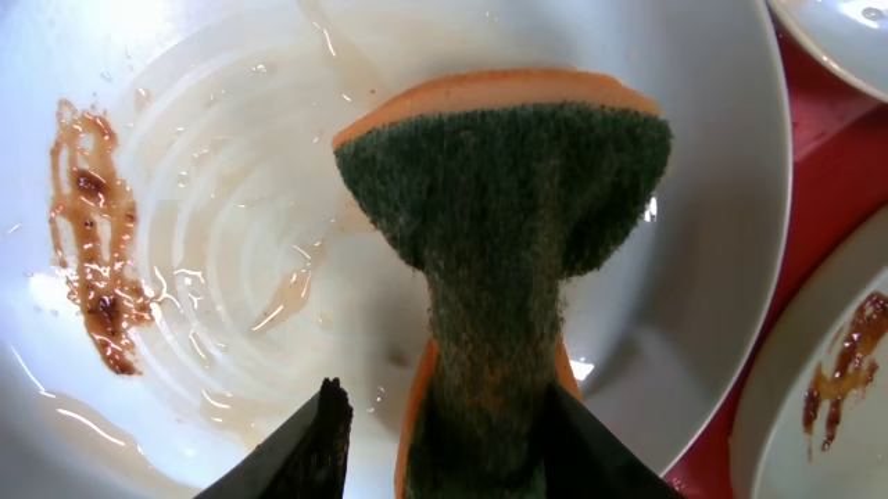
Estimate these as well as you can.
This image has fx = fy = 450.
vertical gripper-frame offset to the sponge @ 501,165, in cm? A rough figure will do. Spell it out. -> Five centimetres up.
